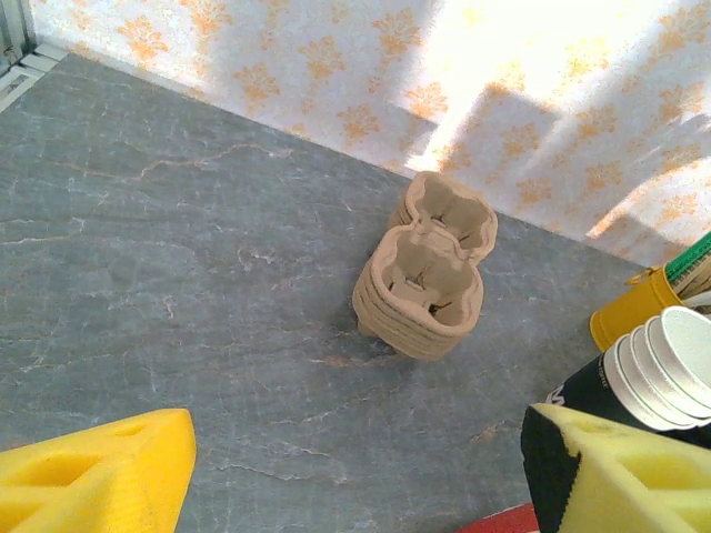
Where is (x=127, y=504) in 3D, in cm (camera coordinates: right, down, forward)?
(-3.6, 3.8, 6.9)

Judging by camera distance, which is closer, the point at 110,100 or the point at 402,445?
the point at 402,445

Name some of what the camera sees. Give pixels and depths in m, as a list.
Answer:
- cardboard carrier (428, 279): 0.434 m
- coffee (667, 360): 0.337 m

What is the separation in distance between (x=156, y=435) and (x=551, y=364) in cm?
50.9

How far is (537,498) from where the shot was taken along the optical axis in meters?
0.087

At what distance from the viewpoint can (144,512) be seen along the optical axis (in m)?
0.075

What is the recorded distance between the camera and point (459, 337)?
369 mm

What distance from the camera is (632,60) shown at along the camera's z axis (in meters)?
0.507

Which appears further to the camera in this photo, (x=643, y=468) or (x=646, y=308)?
(x=646, y=308)

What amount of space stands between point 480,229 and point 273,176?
248 mm

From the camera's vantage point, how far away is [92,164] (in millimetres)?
440

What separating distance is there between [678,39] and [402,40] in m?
0.308

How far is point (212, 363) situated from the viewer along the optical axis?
1.196 feet

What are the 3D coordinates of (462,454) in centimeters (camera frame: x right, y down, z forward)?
(10.3, 17.1, 39.7)

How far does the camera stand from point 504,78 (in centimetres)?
53.5

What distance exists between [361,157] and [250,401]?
0.384m

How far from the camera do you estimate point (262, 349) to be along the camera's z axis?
38.8cm

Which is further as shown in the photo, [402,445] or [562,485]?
[402,445]
